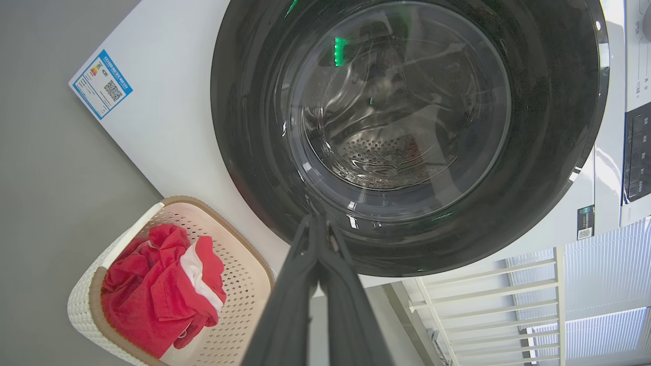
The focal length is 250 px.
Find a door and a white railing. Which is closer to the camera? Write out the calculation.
Door: pixel (244, 101), depth ≈ 30.3 cm
White railing: pixel (482, 295), depth ≈ 119.0 cm
Comparison: 30.3 < 119.0
Answer: door
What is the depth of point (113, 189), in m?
0.418
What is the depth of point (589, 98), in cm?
23.9
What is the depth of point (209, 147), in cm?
38.6
